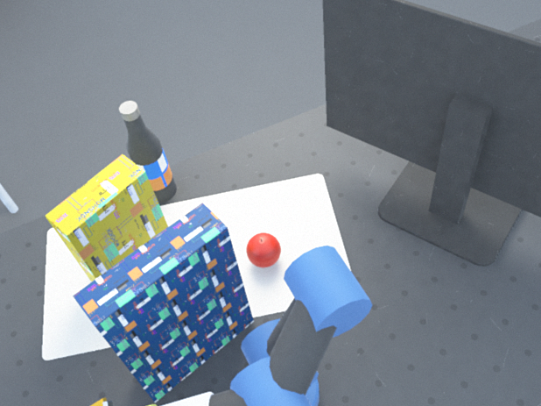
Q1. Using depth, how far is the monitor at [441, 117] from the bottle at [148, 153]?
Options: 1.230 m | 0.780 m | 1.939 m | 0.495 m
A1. 0.495 m

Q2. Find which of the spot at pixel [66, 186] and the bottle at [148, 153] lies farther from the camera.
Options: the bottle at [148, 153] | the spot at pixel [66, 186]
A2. the spot at pixel [66, 186]

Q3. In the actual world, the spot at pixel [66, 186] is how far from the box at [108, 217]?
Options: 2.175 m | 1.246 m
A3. 1.246 m

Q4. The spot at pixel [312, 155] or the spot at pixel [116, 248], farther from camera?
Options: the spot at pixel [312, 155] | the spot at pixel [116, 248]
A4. the spot at pixel [312, 155]

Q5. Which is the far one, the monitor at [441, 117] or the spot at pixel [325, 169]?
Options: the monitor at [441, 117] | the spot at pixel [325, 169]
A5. the spot at pixel [325, 169]

